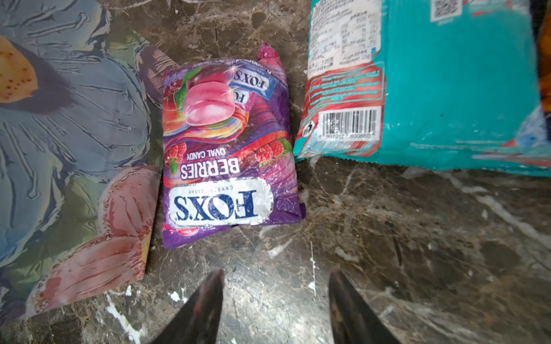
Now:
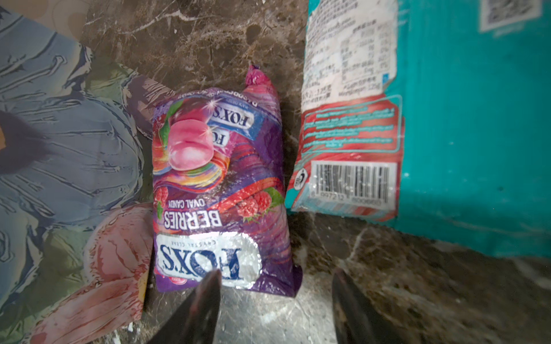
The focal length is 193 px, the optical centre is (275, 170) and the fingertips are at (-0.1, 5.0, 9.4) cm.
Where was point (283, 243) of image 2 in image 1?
[292, 182]
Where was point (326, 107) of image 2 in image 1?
[330, 73]
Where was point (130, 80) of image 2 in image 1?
[142, 47]
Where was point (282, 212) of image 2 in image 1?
[292, 158]
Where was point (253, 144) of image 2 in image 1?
[269, 103]
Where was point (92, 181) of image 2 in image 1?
[108, 136]
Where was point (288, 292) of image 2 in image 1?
[296, 220]
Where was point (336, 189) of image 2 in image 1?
[338, 130]
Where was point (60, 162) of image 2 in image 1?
[83, 112]
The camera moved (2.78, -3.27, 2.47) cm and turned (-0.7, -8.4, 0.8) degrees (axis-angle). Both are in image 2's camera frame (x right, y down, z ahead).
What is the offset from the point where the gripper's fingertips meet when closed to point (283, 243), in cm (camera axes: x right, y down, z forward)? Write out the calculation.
In image 1: (292, 182)
Lens distortion: small
Without the rotation = (292, 182) rotated by (0.7, 8.4, -0.8) degrees = (321, 179)
Parallax in y = 179 - 243 = -64 px
Pixels from centre = 179 - 170 = 9 px
Depth = (focal length · move down - pixels from centre · move ahead) / parallax = (193 · (-3.27) - 9 · 2.47) / (-64) = (-631.11 - 22.23) / (-64) = -653.34 / (-64) = 10.2 cm
Right of the camera ≈ 0.4 cm
Down from the camera ≈ 3.6 cm
Offset = (right, down, depth) - fingertips = (0.4, 3.6, 10.2) - (-0.1, 5.0, 9.4) = (0.5, -1.4, 0.8) cm
Between the fingers? maybe
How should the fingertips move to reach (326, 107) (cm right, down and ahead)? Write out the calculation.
In image 1: (330, 73)
Lens distortion: small, but non-square pixels can throw off triangulation
Depth ≈ 9.1 cm
Right of the camera ≈ 2.4 cm
Down from the camera ≈ -2.8 cm
Offset = (right, down, depth) - fingertips = (2.4, -2.8, 9.1) - (-0.1, 5.0, 9.4) = (2.5, -7.8, -0.3) cm
Between the fingers? no
